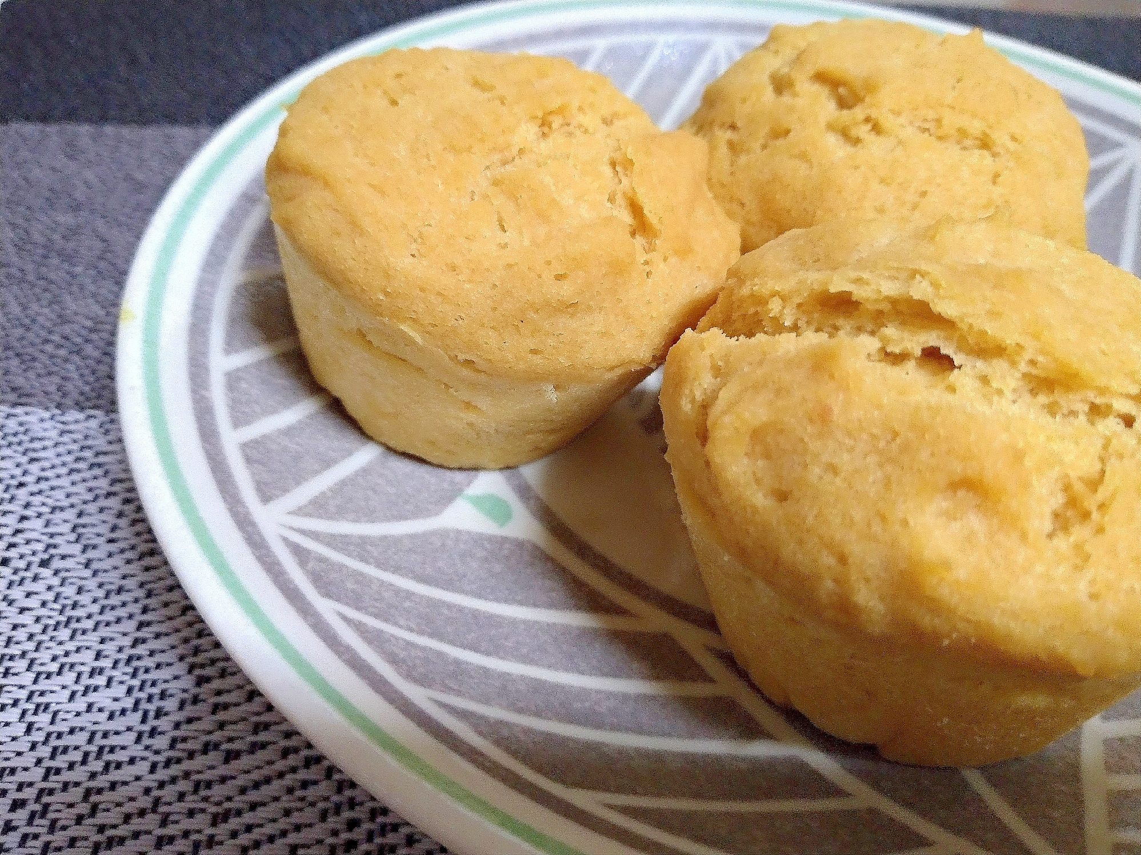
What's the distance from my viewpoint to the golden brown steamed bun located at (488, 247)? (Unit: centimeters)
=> 16.0 centimetres.
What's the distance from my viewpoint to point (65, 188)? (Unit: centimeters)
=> 22.5 centimetres.
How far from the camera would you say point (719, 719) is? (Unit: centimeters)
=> 15.8 centimetres.
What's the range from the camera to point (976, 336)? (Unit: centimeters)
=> 14.0 centimetres.
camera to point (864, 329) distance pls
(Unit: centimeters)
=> 14.5 centimetres.
